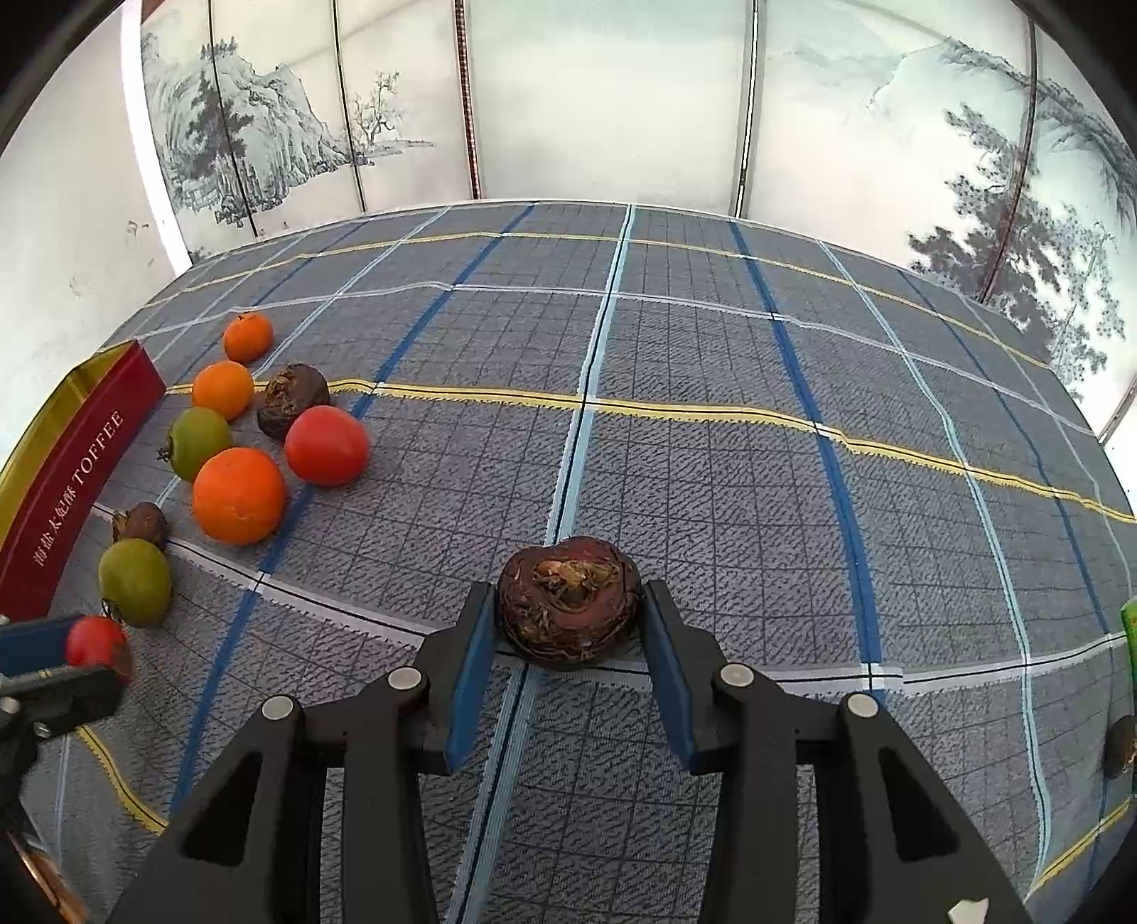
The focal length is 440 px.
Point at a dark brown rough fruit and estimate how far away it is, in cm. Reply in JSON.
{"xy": [570, 598], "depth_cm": 10.3}
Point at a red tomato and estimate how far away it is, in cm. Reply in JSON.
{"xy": [325, 444], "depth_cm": 14.3}
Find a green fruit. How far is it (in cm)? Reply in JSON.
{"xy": [199, 434], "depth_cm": 14.6}
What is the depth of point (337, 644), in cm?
11.7
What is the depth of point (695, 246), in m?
0.311
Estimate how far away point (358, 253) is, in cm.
33.9
